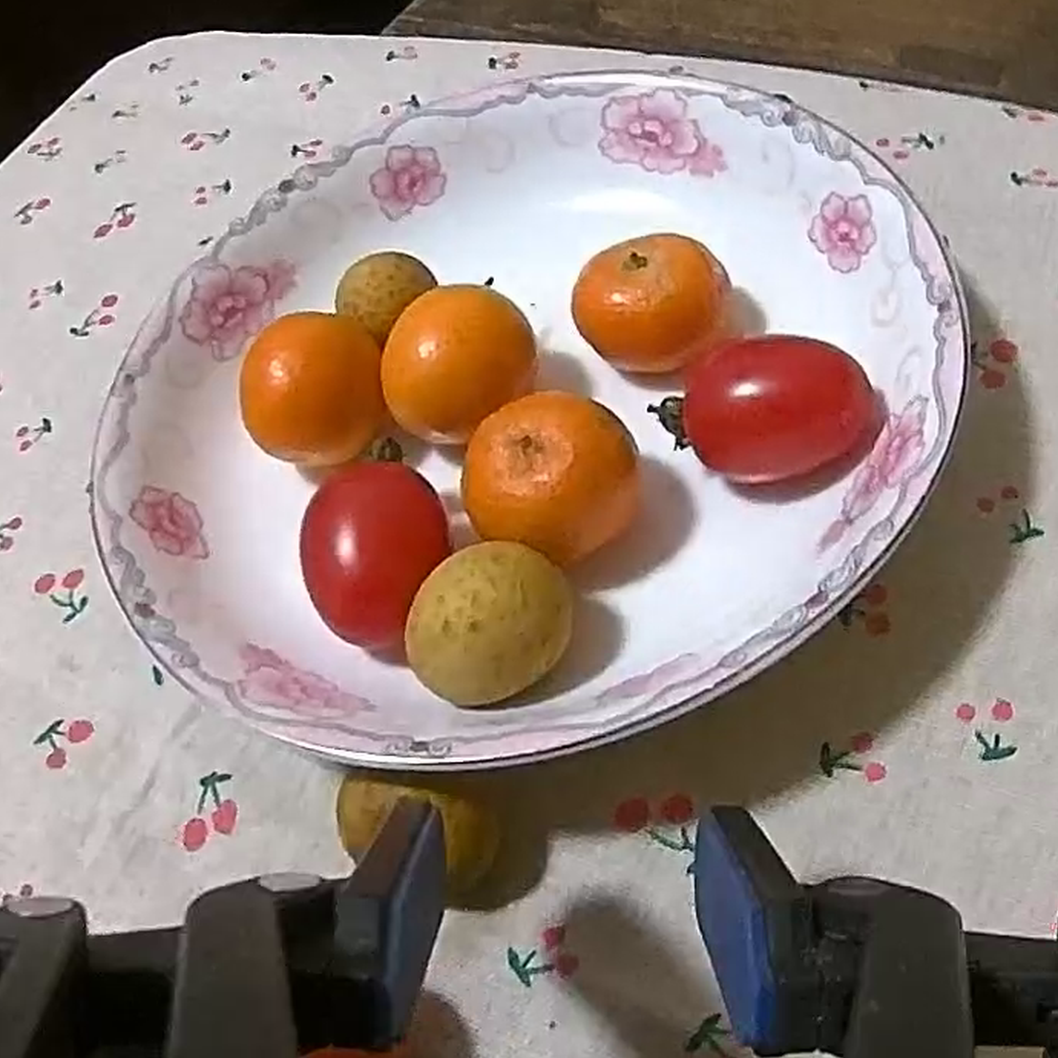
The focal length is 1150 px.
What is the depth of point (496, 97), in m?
0.283
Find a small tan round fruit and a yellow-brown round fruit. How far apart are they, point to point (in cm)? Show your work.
Small tan round fruit: at (491, 617), depth ≈ 19.8 cm
Yellow-brown round fruit: at (474, 853), depth ≈ 19.5 cm
Difference across the image ≈ 4.1 cm
Depth difference = 19.8 - 19.5 = 0.3 cm
Total distance = sqrt(difference across the image^2 + depth difference^2) = sqrt(4.1^2 + 0.3^2) = 4.1 cm
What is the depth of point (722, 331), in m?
0.243
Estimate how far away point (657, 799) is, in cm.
20.8
